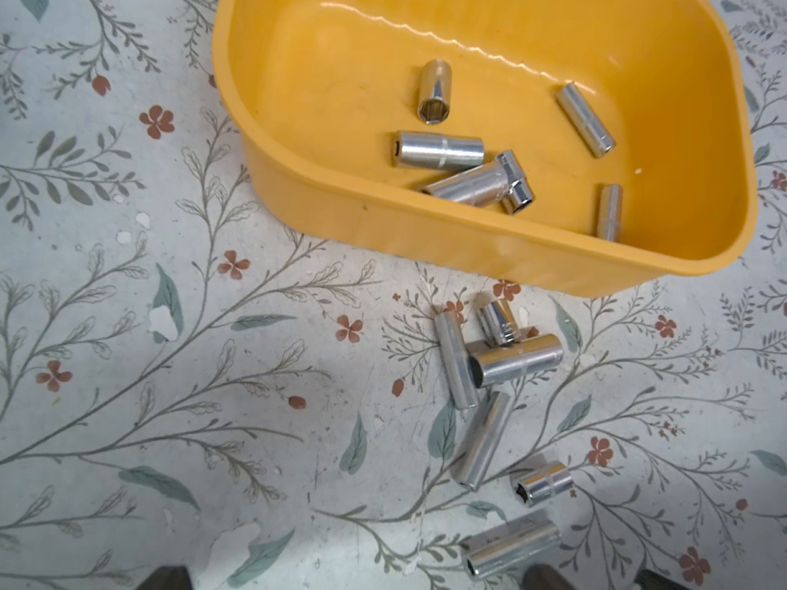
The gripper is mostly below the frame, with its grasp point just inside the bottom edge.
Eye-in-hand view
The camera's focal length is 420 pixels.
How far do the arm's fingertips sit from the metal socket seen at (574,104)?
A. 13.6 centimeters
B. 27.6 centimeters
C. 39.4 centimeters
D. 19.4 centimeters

B. 27.6 centimeters

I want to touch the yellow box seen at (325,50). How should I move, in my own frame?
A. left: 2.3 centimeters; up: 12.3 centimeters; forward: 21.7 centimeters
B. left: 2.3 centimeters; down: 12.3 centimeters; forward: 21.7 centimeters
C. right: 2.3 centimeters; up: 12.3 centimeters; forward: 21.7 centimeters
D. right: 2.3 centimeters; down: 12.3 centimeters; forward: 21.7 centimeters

A. left: 2.3 centimeters; up: 12.3 centimeters; forward: 21.7 centimeters

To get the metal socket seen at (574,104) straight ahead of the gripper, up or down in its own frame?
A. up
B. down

A. up

